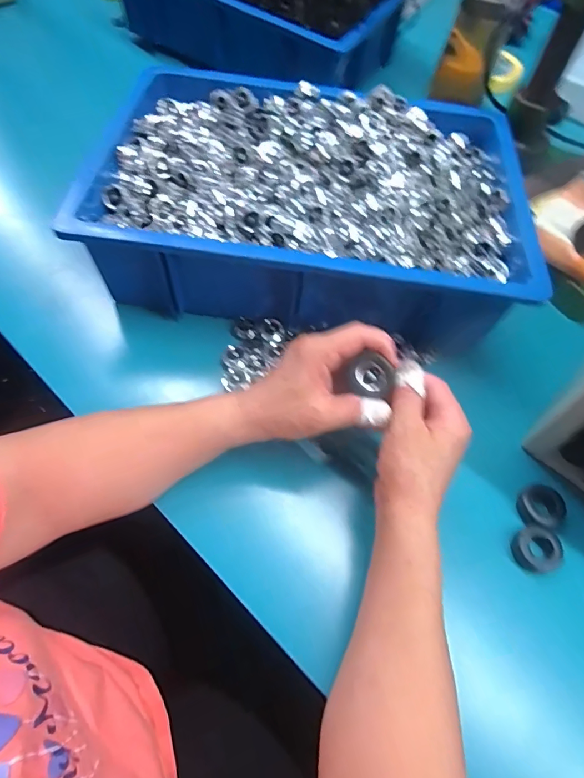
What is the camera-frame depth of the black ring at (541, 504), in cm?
38.8
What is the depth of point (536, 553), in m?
0.36
